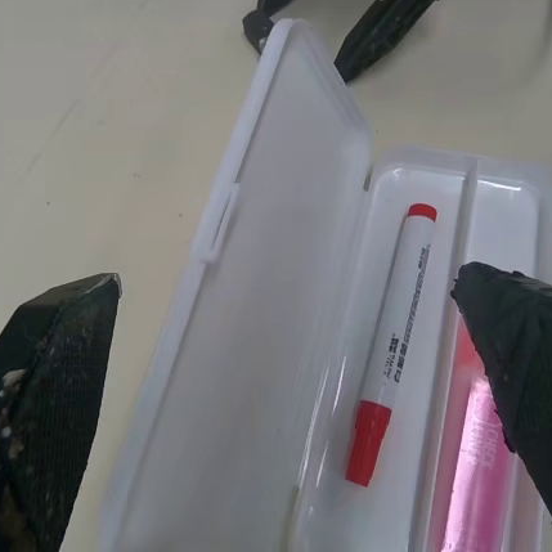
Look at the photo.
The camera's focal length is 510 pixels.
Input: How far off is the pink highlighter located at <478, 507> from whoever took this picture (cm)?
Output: 17.7
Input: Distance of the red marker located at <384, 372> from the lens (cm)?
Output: 20.3
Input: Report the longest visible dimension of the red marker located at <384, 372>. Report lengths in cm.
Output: 12.1
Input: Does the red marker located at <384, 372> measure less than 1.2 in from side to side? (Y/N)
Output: Y
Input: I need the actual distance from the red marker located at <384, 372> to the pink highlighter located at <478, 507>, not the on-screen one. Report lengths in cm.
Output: 5.6
